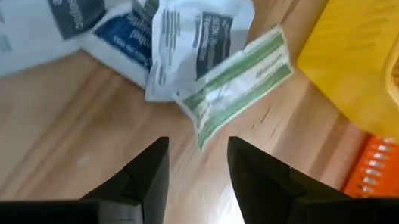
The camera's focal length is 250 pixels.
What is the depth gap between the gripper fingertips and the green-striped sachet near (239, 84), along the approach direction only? about 1.0 in
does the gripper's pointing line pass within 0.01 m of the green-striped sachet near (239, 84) no
